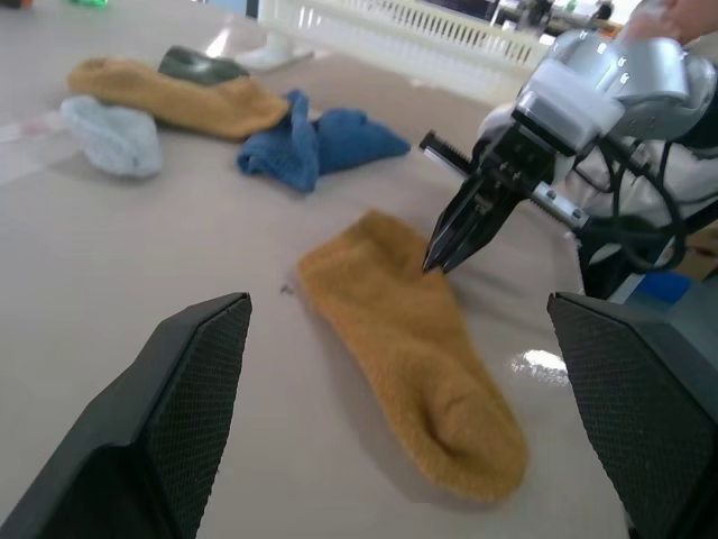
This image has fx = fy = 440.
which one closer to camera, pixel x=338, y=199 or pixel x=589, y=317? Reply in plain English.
The nearer one is pixel x=589, y=317.
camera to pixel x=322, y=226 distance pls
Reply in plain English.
29.8 centimetres or so.
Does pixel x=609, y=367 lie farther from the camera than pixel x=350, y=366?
No
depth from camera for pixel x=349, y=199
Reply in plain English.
It's roughly 33.6 centimetres from the lens.
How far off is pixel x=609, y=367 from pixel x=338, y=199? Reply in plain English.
Best guess: 27.2 centimetres.
